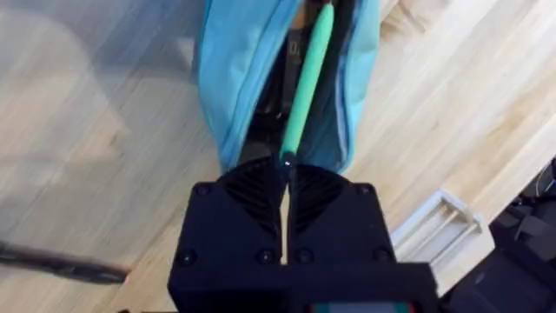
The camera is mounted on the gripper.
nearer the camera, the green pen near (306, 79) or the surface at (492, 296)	green pen near (306, 79)
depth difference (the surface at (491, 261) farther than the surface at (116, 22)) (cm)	94.7
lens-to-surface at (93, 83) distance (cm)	21.9
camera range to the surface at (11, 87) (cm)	20.3
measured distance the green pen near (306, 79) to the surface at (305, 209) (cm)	7.6
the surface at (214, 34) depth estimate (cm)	18.3
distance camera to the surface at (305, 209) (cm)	15.3
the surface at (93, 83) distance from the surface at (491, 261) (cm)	136.9
